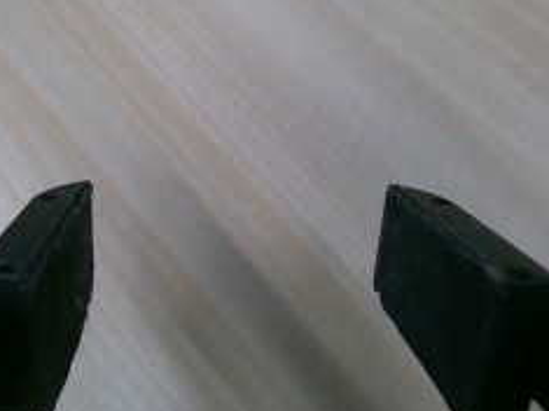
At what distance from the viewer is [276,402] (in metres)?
0.128

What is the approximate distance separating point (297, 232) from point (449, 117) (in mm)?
50

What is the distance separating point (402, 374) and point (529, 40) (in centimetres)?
9.3

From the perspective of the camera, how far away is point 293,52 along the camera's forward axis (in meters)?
0.142

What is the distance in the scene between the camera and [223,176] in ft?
0.445

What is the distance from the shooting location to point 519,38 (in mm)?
146

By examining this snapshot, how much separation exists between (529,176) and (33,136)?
132mm

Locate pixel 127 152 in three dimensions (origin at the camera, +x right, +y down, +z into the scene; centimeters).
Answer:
(-4.0, -1.4, 13.5)

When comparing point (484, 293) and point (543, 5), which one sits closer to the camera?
point (484, 293)

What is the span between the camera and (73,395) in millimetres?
125

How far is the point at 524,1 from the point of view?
0.483 ft

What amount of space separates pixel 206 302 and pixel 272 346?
19mm

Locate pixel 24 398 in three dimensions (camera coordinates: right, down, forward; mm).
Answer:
(-35, 27, 67)

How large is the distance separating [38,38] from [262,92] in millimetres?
68

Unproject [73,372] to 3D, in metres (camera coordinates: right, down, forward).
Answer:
(-0.051, 0.043, 0.126)

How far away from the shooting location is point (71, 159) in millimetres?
134

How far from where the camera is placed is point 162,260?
0.431 feet

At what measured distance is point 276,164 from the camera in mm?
137

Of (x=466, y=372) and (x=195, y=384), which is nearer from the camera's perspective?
(x=466, y=372)

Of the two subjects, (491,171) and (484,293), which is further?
(491,171)

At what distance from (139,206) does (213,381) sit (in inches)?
1.91
